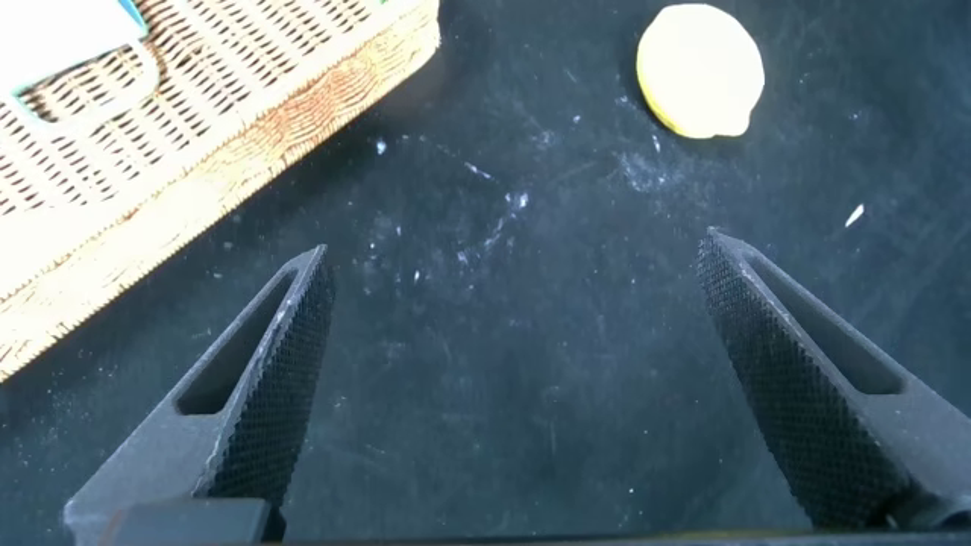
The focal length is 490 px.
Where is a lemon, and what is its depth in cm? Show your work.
Location: (700, 59)
Endpoints: (637, 71), (762, 71)
Size in pixels = 762 - 637 = 125 px
Real size: about 7.1 cm
Depth = focal length * real size / size in pixels = 490 * 7.1 / 125 = 27.8 cm
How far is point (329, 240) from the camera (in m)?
0.28
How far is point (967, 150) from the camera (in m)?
0.35
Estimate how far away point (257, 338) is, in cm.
9.4
